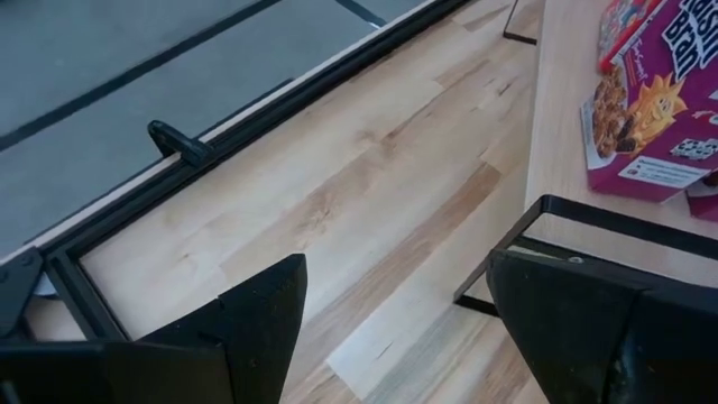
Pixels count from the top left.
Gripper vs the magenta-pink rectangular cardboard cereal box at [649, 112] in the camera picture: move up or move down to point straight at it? up
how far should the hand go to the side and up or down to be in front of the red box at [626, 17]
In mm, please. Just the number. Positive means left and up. [-179, 94]
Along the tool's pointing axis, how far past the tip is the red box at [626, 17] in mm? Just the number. 193
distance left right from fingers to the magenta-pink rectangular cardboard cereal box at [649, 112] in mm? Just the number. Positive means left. -135
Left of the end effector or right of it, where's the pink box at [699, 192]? right
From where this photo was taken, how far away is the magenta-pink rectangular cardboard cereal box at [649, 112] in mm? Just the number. 182
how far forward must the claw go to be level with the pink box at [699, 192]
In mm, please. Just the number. 107
